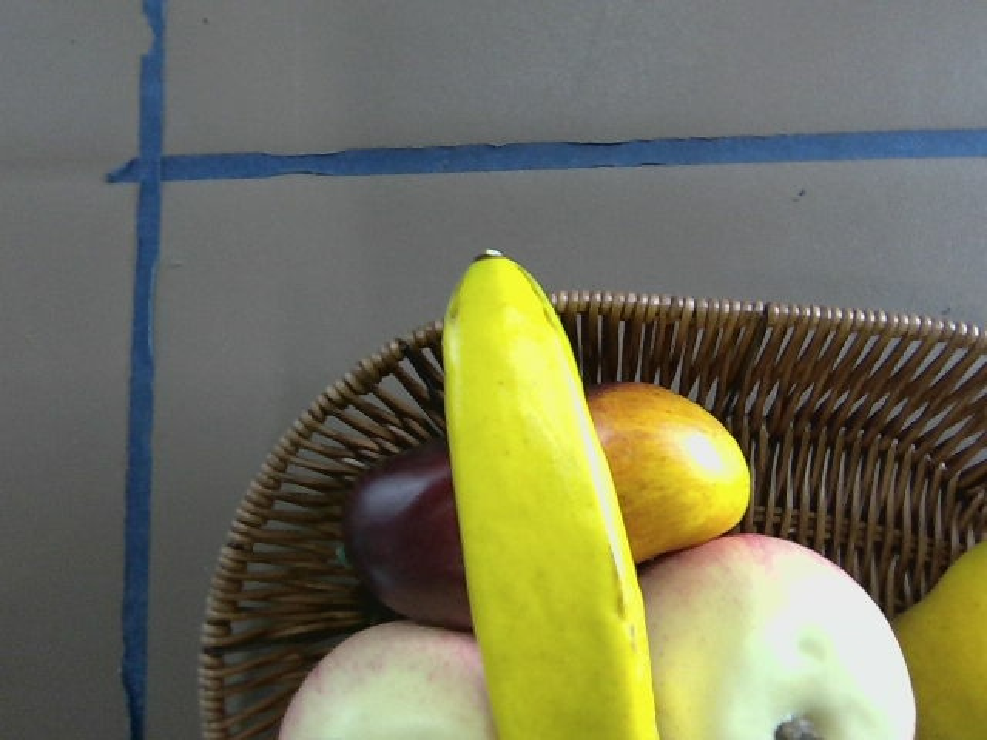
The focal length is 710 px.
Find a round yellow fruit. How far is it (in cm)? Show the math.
Pixel: (680, 470)
Endpoints: (653, 384), (700, 544)
Span in pixels = √((700 − 653)² + (544 − 384)²) = 167 px
Real span ≈ 4.8 cm
Distance = focal length × real span ÷ span in pixels = 710 × 4.8 ÷ 167 = 20.4 cm
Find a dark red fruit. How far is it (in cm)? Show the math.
Pixel: (398, 512)
Endpoints: (391, 458), (412, 619)
Span in pixels = √((412 − 391)² + (619 − 458)²) = 162 px
Real span ≈ 4.7 cm
Distance = focal length × real span ÷ span in pixels = 710 × 4.7 ÷ 162 = 20.6 cm
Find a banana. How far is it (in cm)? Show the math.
Pixel: (557, 605)
Endpoints: (458, 510), (613, 490)
Span in pixels = √((613 − 458)² + (510 − 490)²) = 156 px
Real span ≈ 3.6 cm
Distance = focal length × real span ÷ span in pixels = 710 × 3.6 ÷ 156 = 16.4 cm
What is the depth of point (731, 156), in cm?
25.9
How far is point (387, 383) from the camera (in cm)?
23.3
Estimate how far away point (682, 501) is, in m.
0.199
